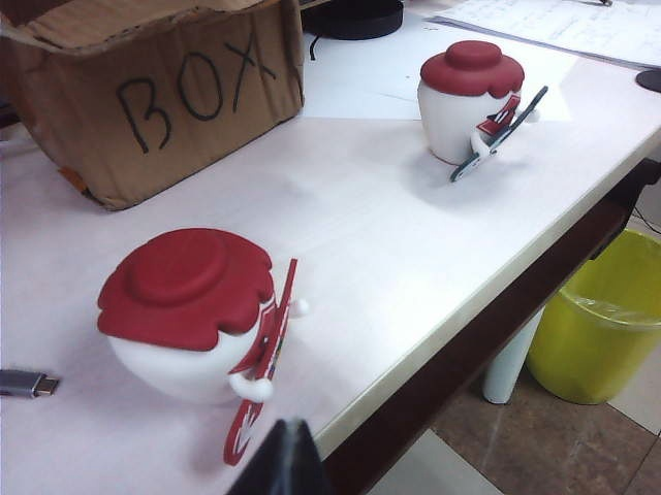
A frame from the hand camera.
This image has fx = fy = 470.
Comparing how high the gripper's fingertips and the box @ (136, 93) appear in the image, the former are lower.
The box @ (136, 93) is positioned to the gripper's left.
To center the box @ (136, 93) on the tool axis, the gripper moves 0.117 m to the left and 0.023 m up.
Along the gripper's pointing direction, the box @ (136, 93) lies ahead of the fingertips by 0.233 m.
